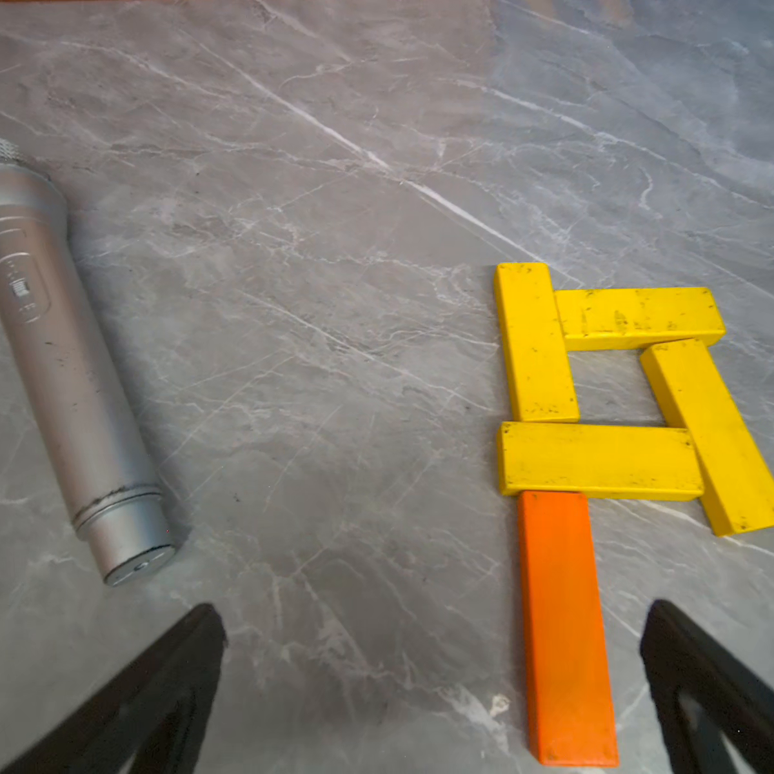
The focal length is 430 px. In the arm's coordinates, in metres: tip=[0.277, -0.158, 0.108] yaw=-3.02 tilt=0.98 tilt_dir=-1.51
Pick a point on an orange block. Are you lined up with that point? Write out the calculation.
Orange block: at (564, 630)
Spot straight below the gripper: (416, 629)
Gap right in the image ≈ 0.056 m
Gap up in the image ≈ -0.001 m
Image right, in the arm's axes = (cos(yaw), sin(yaw)) = (cos(-3.02), sin(-3.02)) = (-0.993, -0.121)
Image up, in the arm's axes = (-sin(yaw), cos(yaw)) = (0.121, -0.993)
Move = gap right * image right + gap up * image up = 0.056 * (-0.993, -0.121) + (-0.001) * (0.121, -0.993) = (-0.056, -0.006) m
Goal = tip + move = (0.277, -0.158) + (-0.056, -0.006) = (0.221, -0.164) m
Distance to move = sqrt((-0.056)^2 + (-0.006)^2) = 0.056 m
Lined up (within 0.02 m)? 0.056 >= 0.02, so no
